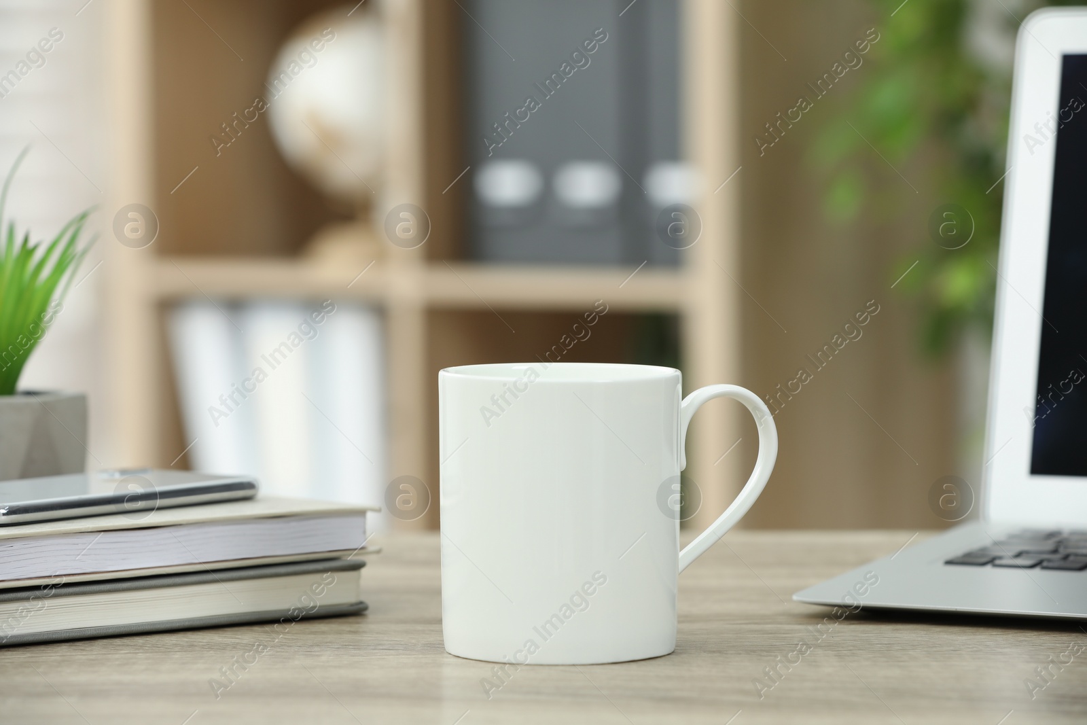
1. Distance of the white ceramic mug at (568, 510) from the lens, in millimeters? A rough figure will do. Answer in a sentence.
The white ceramic mug at (568, 510) sits about 591 mm away.
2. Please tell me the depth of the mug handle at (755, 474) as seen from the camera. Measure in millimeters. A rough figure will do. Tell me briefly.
Looks like 631 mm.
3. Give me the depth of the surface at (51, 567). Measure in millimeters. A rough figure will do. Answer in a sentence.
I'd say 622 mm.
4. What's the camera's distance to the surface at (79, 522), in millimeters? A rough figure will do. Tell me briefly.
633 mm or so.
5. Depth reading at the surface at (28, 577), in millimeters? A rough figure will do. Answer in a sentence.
I'd say 618 mm.
